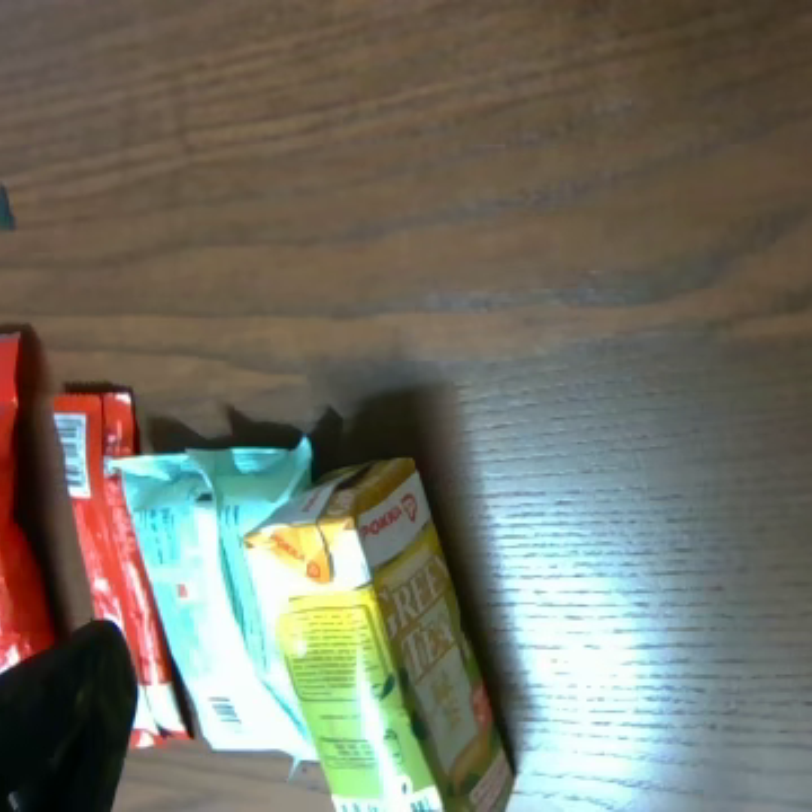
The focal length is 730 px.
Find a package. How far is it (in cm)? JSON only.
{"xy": [359, 598], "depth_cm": 21.0}
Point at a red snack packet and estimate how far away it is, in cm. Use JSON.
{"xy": [93, 418], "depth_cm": 28.1}
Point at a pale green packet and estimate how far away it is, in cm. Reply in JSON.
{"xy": [204, 495], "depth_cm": 25.3}
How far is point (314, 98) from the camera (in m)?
0.235
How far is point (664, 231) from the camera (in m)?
0.217
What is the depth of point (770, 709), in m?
0.242
